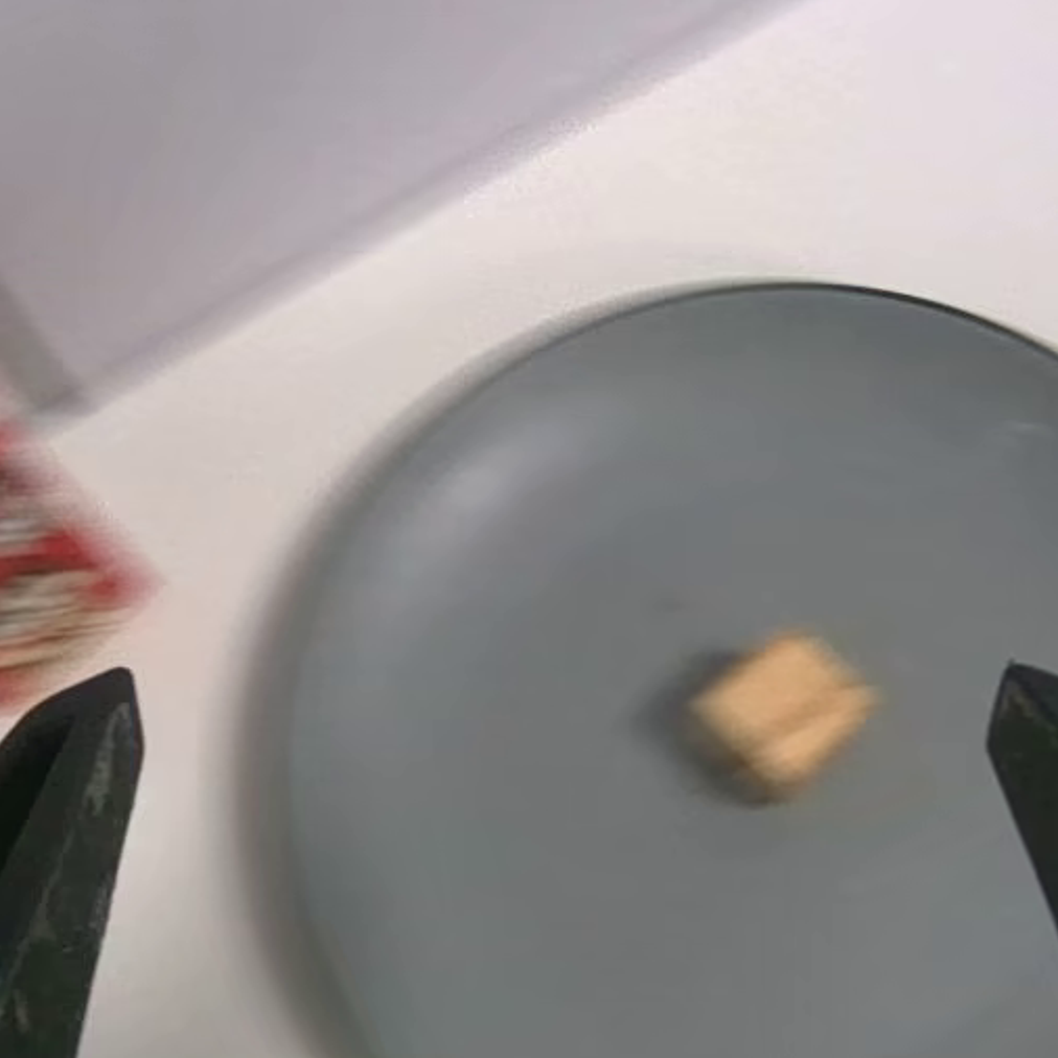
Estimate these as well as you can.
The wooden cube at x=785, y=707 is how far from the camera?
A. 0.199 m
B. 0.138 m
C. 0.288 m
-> C
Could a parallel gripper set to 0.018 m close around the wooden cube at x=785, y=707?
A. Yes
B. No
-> B
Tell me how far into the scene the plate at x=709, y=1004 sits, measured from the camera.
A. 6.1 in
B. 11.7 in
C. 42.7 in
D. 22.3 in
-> B
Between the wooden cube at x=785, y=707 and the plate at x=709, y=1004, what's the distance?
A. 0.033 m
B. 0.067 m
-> B
